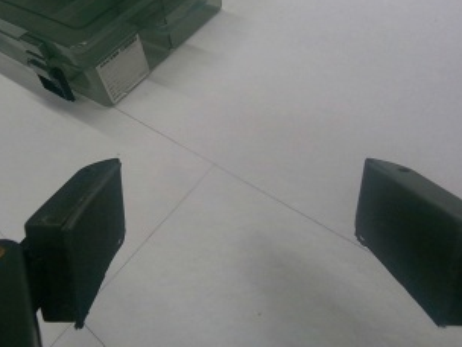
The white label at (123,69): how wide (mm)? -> 31 mm
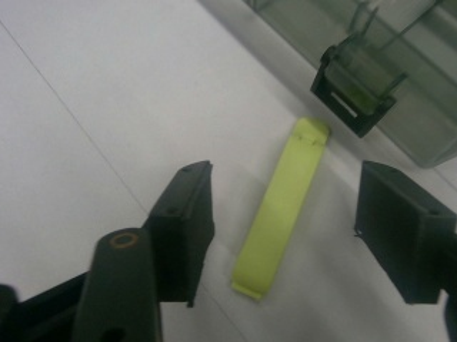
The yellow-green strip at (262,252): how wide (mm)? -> 12 mm
